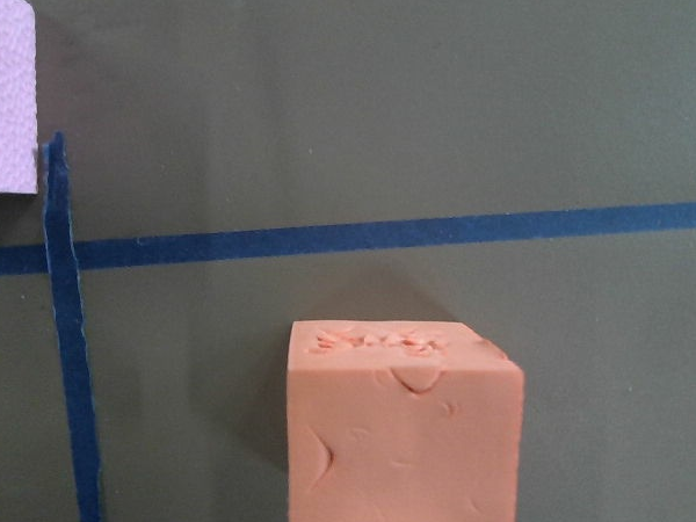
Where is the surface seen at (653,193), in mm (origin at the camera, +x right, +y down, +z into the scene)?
(113, -25, 198)

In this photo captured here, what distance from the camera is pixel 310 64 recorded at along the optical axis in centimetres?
18.4

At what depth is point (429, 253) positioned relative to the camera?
19.4 cm

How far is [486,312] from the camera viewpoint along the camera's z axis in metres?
0.198

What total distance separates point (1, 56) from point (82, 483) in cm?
14.4

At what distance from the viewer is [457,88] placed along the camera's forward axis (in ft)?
0.619

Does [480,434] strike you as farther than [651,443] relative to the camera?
No

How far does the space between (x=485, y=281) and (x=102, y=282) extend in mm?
135

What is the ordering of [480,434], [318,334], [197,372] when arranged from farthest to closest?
[197,372] > [318,334] > [480,434]

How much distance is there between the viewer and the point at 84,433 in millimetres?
192

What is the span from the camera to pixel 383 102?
7.37 inches

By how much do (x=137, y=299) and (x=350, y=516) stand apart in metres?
0.103

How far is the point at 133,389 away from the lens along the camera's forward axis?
0.627 feet

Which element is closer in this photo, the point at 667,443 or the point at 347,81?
the point at 347,81

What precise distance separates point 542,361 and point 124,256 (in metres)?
0.155

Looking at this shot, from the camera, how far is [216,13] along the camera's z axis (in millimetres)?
180

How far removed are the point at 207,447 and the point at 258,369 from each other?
3.4cm

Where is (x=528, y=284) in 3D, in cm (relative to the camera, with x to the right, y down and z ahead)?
(6.7, 0.9, 19.8)

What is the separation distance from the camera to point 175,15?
0.179m

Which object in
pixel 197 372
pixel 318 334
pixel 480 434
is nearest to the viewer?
pixel 480 434

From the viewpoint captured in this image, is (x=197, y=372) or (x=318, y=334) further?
(x=197, y=372)

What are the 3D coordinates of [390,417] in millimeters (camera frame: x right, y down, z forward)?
(11, 40, 137)

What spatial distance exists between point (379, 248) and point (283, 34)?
0.080 metres
